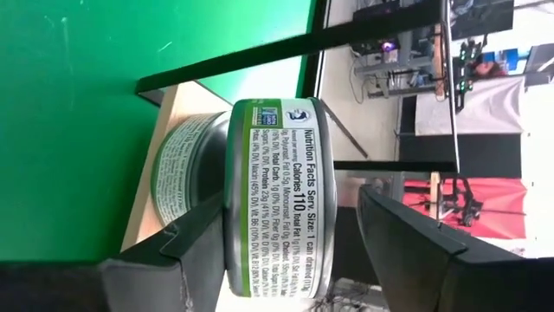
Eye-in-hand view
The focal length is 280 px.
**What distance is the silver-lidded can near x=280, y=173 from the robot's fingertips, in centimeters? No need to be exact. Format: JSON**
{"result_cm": 2}

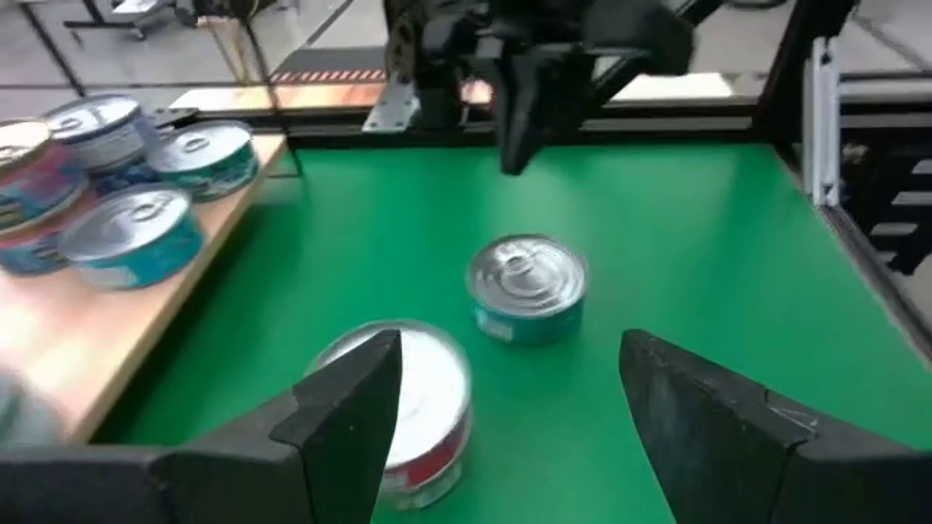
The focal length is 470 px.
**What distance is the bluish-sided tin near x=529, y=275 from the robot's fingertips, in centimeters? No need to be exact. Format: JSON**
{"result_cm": 22}

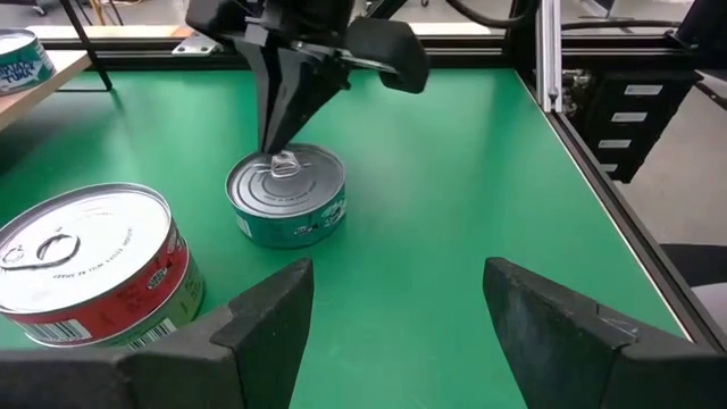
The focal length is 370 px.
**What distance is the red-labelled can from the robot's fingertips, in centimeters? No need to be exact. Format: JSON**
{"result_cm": 16}

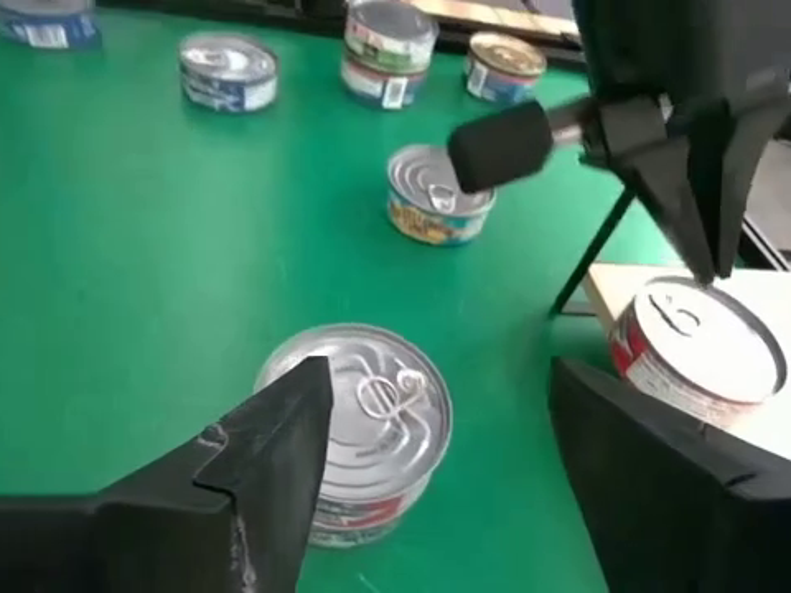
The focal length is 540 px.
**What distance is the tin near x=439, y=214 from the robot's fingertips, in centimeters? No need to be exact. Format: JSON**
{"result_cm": 29}

